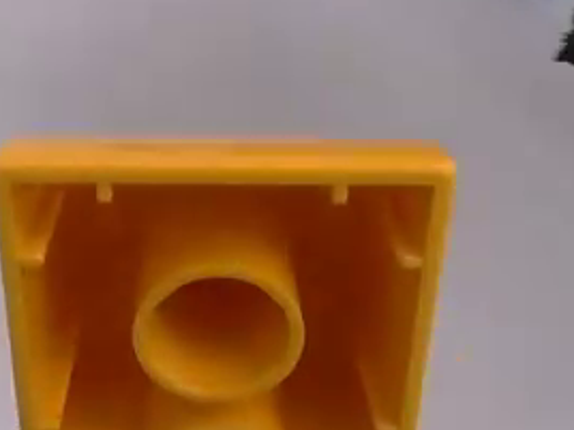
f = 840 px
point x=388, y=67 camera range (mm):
424
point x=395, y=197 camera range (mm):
65
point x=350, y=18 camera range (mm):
429
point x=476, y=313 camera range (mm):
367
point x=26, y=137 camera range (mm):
308
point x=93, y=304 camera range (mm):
72
